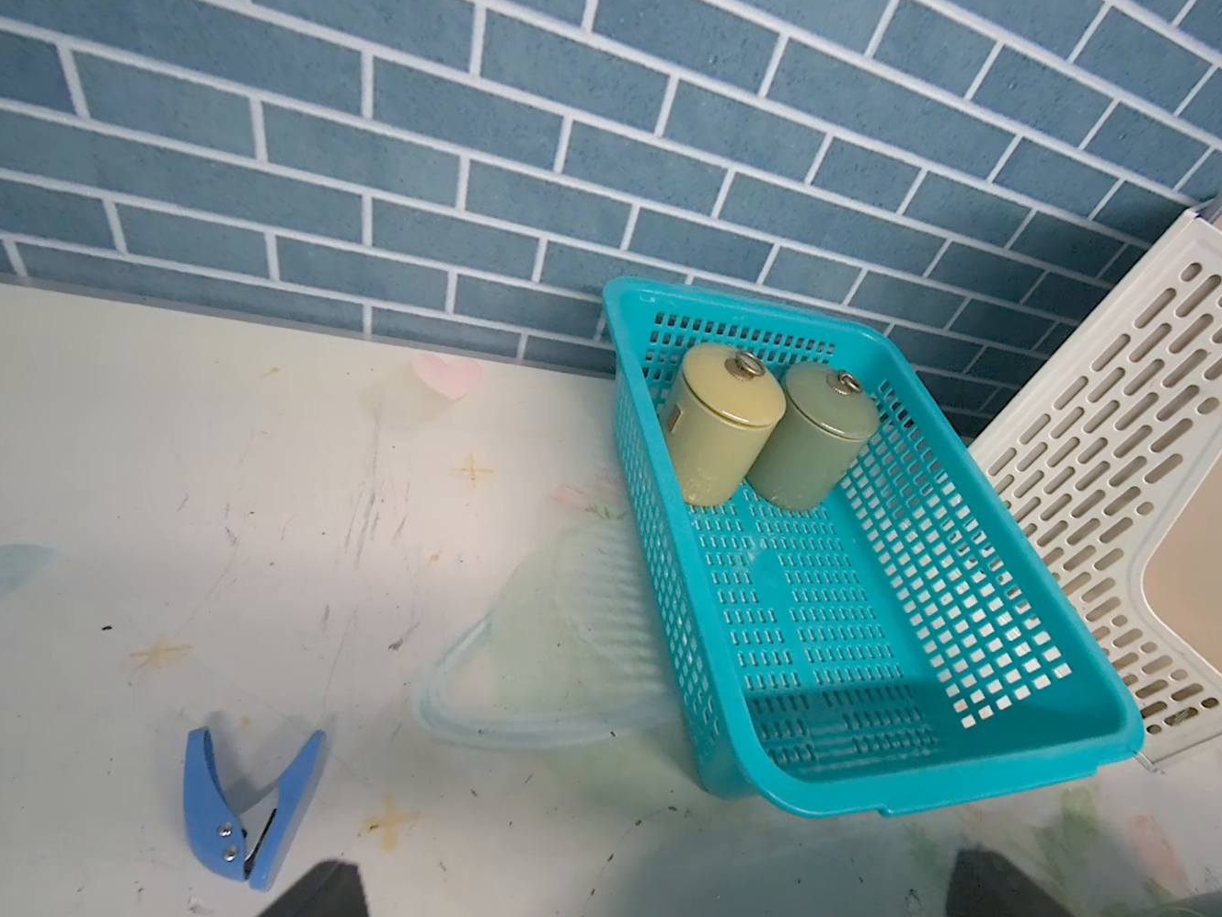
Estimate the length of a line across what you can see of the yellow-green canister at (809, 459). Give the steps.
Real size: about 10.9 cm
Edge pixels: (790, 509), (843, 371)
Size in pixels = sqrt((843 - 790)^2 + (509 - 371)^2) = 148 px
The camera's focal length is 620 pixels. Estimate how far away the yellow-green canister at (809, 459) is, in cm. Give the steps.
Distance from the camera = focal length * real size / size in pixels = 620 * 10.9 / 148 = 45.7 cm
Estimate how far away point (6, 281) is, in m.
0.426
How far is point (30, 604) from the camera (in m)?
0.292
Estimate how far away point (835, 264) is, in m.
0.540
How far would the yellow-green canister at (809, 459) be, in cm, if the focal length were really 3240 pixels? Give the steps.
Distance from the camera = focal length * real size / size in pixels = 3240 * 10.9 / 148 = 238.6 cm
